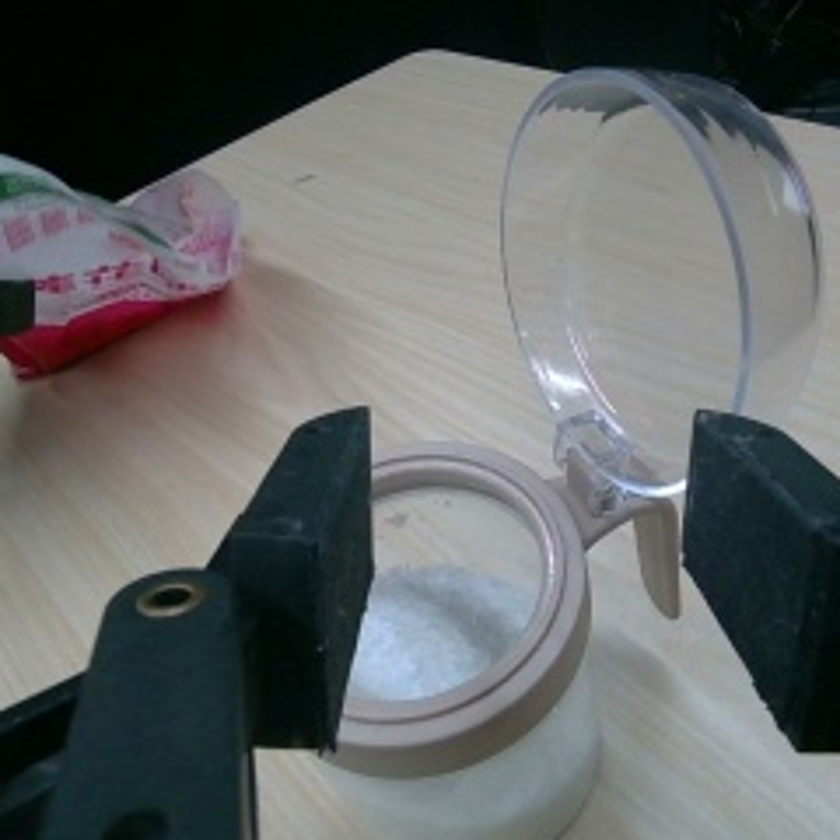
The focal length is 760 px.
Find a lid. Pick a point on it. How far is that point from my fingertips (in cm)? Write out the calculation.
Where the fingertips would meet: pixel (524, 463), depth ≈ 11.2 cm
Lid: pixel (659, 218), depth ≈ 15.7 cm
Ahead = object depth - fingertip depth = 15.7 - 11.2 = 4.5 cm
Right of the fingertips ≈ 3.2 cm
Down from the fingertips ≈ -4.8 cm
Total distance = √(ahead² + right² + down²) = √(4.5² + 3.2² + (-4.8)²) = 7.3 cm
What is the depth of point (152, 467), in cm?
34.6
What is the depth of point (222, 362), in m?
0.394
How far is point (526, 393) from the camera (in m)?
0.340
